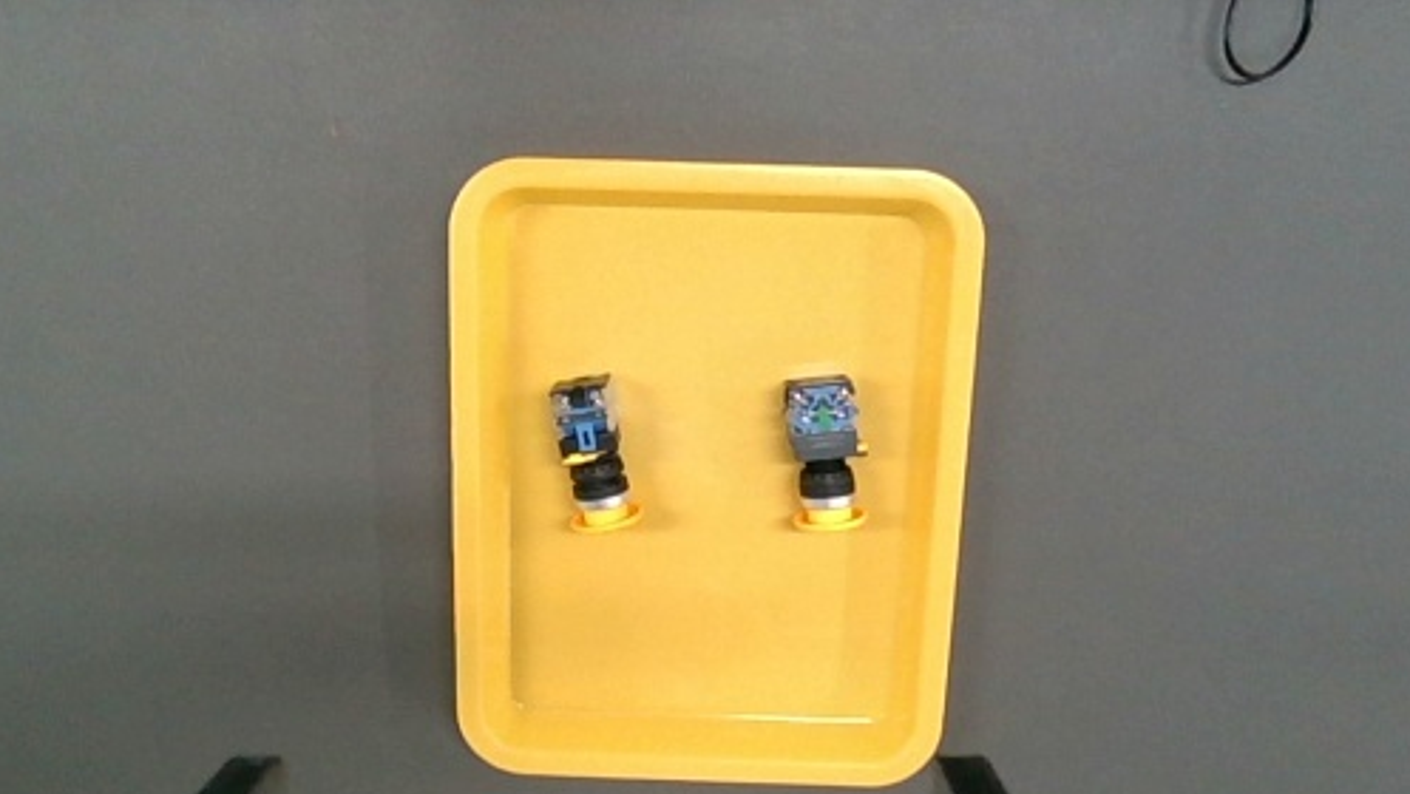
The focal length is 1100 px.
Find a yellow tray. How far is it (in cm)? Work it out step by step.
Position in the image: (705, 639)
Endpoints: (698, 777), (720, 165)
Span in pixels = √((720 - 698)² + (777 - 165)²) = 612 px
True span ≈ 33.0 cm
Distance from the camera = focal length · true span / span in pixels = 1100 · 33.0 / 612 = 59.3 cm
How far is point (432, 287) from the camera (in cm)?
58.0
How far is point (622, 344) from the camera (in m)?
0.58
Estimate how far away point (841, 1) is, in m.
0.54
